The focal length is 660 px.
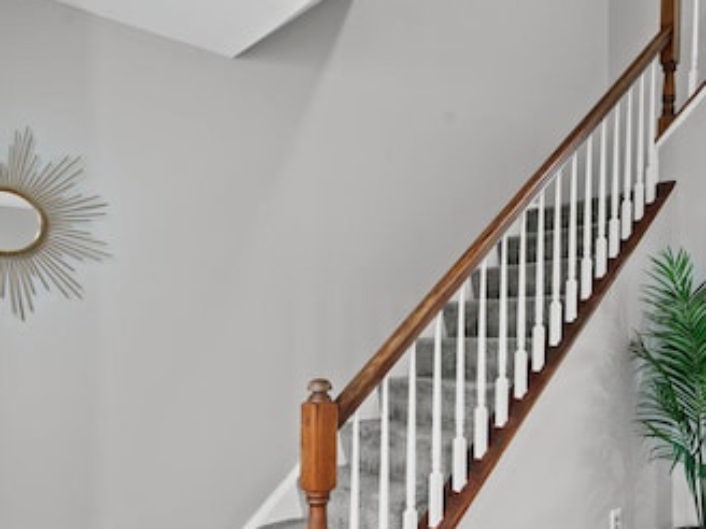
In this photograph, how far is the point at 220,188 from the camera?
2873 mm

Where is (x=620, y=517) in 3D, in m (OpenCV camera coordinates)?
(1.25, 1.18, 2.87)

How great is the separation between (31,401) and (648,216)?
8.98ft

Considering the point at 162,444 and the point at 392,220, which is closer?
the point at 162,444

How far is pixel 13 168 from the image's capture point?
97.7 inches

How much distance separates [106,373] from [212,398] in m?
0.42

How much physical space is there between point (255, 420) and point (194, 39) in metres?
1.55

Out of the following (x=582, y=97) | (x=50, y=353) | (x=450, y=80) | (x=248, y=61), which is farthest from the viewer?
(x=582, y=97)

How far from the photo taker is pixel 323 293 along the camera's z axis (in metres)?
3.13

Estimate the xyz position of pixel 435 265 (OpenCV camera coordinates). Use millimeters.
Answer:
(465, 13, 3613)

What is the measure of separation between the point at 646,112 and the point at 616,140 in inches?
28.9

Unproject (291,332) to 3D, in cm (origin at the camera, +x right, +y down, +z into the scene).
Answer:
(-26, 31, 302)

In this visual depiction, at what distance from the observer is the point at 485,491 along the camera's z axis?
90.0 inches

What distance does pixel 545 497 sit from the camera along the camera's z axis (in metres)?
2.51

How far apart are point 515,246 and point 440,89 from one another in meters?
1.00

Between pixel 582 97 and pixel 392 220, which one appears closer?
pixel 392 220

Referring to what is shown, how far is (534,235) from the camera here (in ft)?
13.0

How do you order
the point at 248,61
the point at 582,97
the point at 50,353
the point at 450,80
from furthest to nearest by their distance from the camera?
the point at 582,97, the point at 450,80, the point at 248,61, the point at 50,353

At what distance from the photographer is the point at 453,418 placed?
274cm

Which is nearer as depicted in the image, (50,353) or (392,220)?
(50,353)

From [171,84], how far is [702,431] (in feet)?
9.30

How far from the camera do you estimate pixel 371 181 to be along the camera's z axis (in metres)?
3.38

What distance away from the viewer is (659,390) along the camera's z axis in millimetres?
2856
